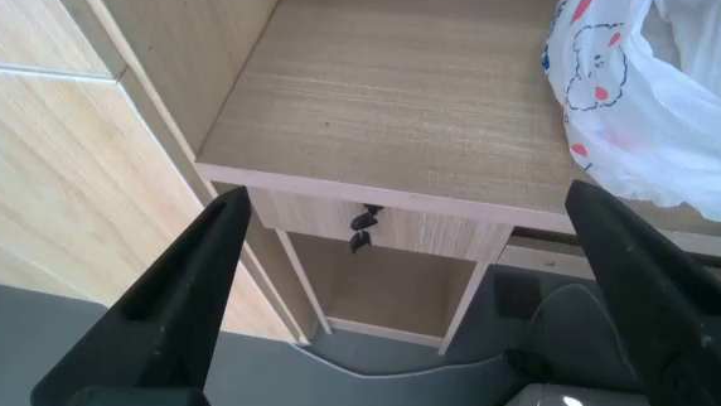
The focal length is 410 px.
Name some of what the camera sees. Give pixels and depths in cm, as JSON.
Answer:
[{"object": "bag", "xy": [647, 95], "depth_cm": 28.4}, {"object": "black handle", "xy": [363, 223], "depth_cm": 42.7}]

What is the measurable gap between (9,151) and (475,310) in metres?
0.951

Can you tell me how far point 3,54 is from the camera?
30.5cm

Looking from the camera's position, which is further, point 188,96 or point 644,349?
point 188,96

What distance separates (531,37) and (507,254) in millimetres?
260

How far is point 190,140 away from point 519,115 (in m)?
0.329

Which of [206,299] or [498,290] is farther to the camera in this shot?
[498,290]

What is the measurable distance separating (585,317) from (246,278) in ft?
2.773

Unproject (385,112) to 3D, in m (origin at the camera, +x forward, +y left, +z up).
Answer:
(0.430, -0.026, 0.093)

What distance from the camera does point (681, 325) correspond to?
79 mm

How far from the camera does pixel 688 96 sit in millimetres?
270

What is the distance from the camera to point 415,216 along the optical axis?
431 millimetres

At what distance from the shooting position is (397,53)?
1.572ft

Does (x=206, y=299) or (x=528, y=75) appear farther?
(x=528, y=75)

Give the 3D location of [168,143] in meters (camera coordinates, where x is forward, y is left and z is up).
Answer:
(0.375, 0.174, 0.054)

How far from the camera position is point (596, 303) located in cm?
103.3

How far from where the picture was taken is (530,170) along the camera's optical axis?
38.5cm

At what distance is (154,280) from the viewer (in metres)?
0.090
